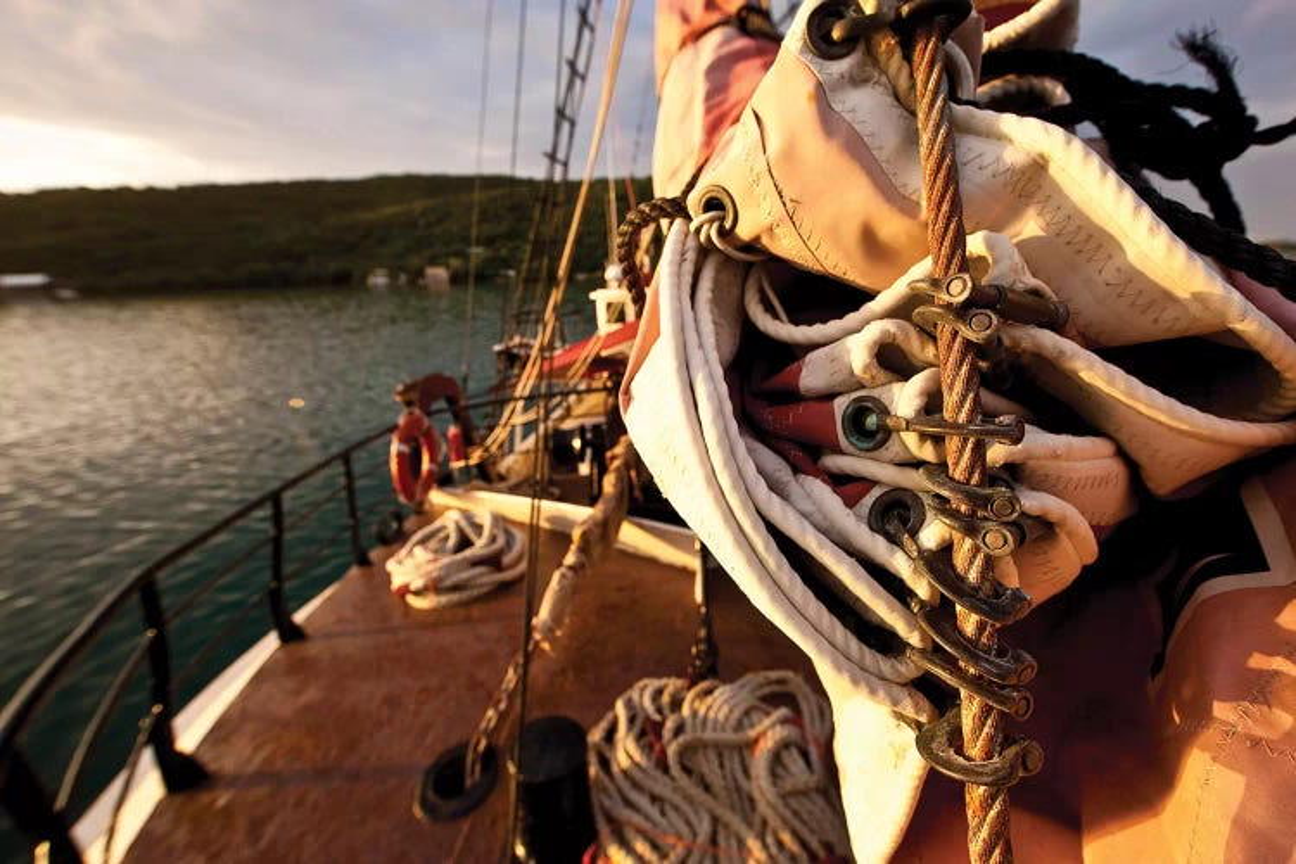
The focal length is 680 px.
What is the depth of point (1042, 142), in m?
0.927
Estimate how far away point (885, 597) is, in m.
0.929
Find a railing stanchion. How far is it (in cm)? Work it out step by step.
Position in the image: (161, 697)
Opposite edges: (147, 578), (180, 790)
Apparent size = sqrt((180 - 147)^2 + (790 - 578)^2) = 215 px
Physical size: about 68.6 cm
Distance from the camera = focal length * physical size / apparent size = 680 * 68.6 / 215 = 217.0 cm
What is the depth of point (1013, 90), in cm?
133.3
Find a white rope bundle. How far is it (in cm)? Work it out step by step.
Position in the image: (457, 560)
Opposite edges: (391, 581), (522, 540)
Apparent size = sqrt((522 - 391)^2 + (581 - 540)^2) = 137 px
Physical size: about 68.2 cm
Distance from the camera = focal length * physical size / apparent size = 680 * 68.2 / 137 = 338.5 cm
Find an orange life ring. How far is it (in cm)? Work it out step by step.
Position in the image: (405, 457)
Opposite edges: (413, 505), (415, 406)
Apparent size = sqrt((415 - 413)^2 + (505 - 406)^2) = 99 px
Physical size: about 65.9 cm
Distance from the camera = focal length * physical size / apparent size = 680 * 65.9 / 99 = 452.6 cm
